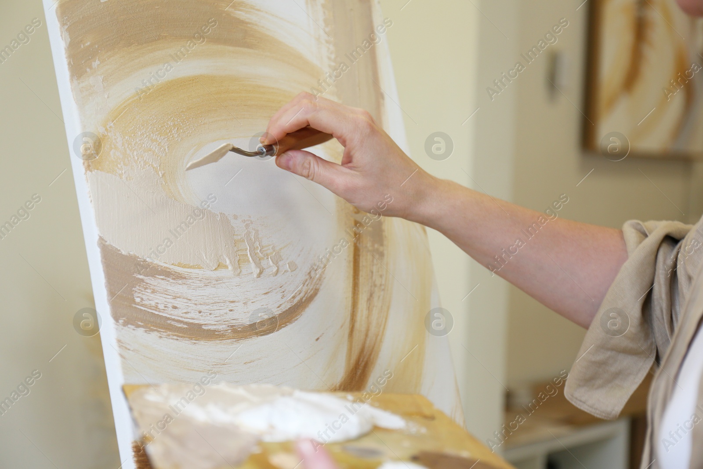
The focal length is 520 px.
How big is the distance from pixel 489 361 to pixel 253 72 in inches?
32.0

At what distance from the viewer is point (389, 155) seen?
66 cm

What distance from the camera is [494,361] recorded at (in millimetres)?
1173

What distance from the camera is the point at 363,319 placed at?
768 millimetres

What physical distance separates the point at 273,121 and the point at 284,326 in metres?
0.26

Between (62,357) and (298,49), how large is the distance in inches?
19.7

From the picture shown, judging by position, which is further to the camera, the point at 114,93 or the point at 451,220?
the point at 451,220

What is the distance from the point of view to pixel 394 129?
84cm

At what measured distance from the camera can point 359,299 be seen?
77 centimetres

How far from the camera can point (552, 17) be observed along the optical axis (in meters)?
1.70

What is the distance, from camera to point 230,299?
0.64m

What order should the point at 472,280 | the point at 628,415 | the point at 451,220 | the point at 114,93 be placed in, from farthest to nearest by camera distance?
the point at 628,415, the point at 472,280, the point at 451,220, the point at 114,93

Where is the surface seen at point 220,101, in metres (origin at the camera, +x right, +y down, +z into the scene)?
(-0.17, -0.17, 0.66)

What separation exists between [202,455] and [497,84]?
3.00 feet

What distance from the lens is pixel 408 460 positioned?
0.59m

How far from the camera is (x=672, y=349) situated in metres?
0.58

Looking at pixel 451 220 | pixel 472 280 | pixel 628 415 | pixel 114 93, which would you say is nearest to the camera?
pixel 114 93

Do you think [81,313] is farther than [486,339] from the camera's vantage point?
No

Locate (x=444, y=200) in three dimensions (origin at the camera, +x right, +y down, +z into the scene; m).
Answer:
(0.13, -0.05, 0.71)

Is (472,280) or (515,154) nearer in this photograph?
(472,280)

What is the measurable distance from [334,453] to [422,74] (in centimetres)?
75

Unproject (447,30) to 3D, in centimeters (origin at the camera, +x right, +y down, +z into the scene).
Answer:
(20, -42, 108)

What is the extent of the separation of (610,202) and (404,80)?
1214 millimetres
